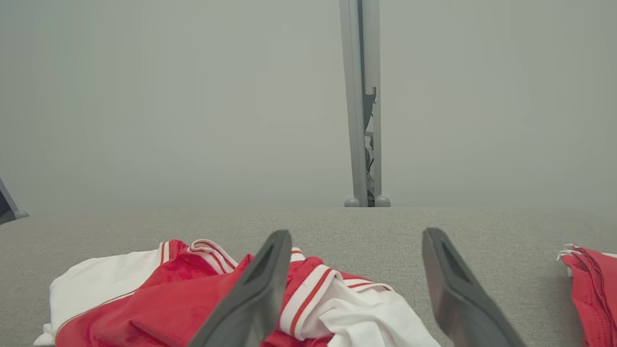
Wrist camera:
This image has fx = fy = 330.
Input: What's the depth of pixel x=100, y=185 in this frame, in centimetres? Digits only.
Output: 91.7
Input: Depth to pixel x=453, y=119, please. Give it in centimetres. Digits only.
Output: 69.5
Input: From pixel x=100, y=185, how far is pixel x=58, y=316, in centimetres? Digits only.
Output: 68.9
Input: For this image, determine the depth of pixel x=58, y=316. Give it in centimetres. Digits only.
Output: 30.9
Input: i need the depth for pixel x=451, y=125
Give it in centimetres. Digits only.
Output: 70.0
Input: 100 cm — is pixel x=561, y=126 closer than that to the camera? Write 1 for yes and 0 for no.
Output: 1
